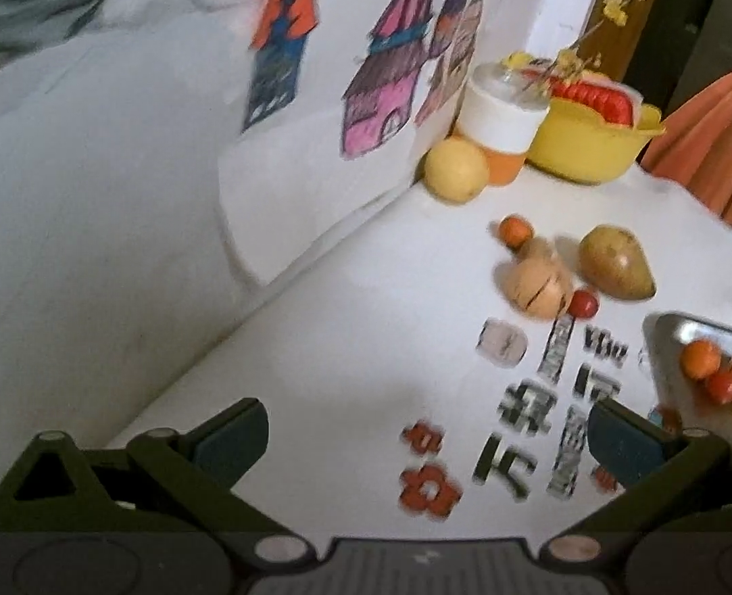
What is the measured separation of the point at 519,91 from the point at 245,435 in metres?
0.42

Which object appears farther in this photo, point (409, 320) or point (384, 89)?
point (409, 320)

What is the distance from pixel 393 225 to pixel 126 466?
32.8cm

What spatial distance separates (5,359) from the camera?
0.473 ft

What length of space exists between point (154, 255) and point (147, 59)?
8.4 cm

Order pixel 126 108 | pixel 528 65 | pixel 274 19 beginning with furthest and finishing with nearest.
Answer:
pixel 528 65
pixel 274 19
pixel 126 108

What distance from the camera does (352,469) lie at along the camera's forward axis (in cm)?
23.3

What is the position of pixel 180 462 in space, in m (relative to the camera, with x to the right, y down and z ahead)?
(-0.036, 0.031, 0.087)

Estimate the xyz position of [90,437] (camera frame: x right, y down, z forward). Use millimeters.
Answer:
(-129, 65, 202)

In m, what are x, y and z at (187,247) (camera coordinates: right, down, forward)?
(-0.082, -0.022, 0.218)

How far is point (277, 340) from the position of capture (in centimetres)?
28.4

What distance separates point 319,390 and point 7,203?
183 mm

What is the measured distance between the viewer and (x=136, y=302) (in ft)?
0.66

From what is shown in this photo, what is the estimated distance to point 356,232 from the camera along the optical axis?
14.78 inches

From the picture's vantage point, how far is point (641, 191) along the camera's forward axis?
57.4 cm

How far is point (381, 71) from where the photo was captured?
0.28 metres

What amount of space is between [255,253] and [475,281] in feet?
0.60

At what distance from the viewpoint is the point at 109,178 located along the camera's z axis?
0.16 m

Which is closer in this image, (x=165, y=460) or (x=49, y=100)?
(x=165, y=460)

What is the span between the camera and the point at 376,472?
23.4 cm

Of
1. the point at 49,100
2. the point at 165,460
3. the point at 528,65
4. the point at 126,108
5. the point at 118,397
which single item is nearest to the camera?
the point at 165,460

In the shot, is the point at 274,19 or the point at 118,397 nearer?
the point at 274,19

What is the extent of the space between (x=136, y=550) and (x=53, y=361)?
143 mm
